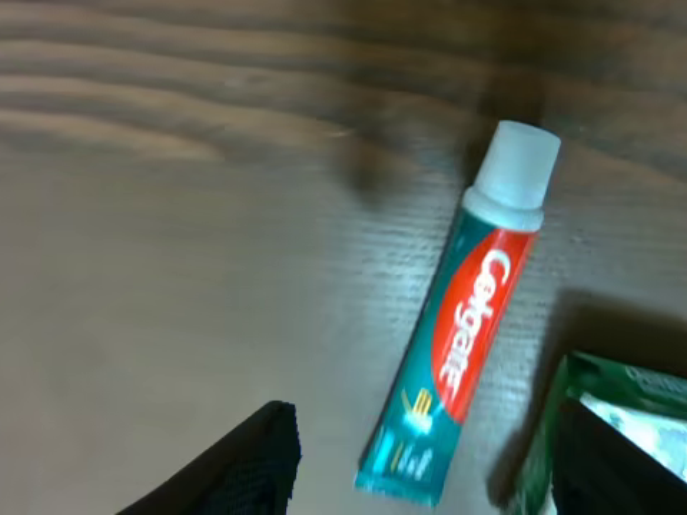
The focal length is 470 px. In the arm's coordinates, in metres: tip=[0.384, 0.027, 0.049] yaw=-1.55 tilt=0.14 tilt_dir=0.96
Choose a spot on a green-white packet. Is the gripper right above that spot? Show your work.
Green-white packet: pixel (686, 421)
Going straight down, the gripper lands at: (425, 318)
Error right in the picture ≈ 0.074 m
Error up in the picture ≈ -0.022 m
Picture right, in the arm's axes = (cos(yaw), sin(yaw)) = (cos(-1.55), sin(-1.55)) = (0.021, -1.000)
Picture up, in the arm's axes = (-sin(yaw), cos(yaw)) = (1.000, 0.021)
Move = error right · picture right + error up · picture up = 0.074 · (0.021, -1.000) + (-0.022) · (1.000, 0.021) = (-0.020, -0.074) m
Target = tip + move = (0.384, 0.027) + (-0.020, -0.074) = (0.364, -0.047) m
Distance to move = √((-0.020)² + (-0.074)²) = 0.077 m
Lined up (within 0.02 m)? 0.077 ≥ 0.02, so no
